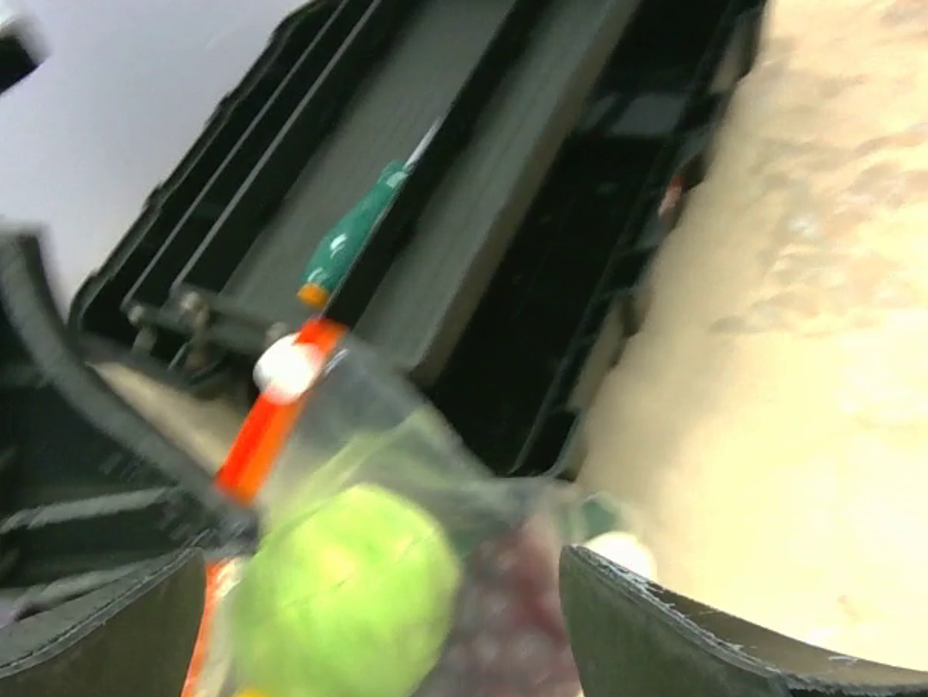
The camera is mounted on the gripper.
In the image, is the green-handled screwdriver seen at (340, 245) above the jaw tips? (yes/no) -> Yes.
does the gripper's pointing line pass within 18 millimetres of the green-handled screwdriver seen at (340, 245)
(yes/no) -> No.
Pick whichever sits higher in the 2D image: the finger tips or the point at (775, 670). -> The finger tips.
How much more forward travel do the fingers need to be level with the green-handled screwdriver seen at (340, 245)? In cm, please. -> 19.2 centimetres.
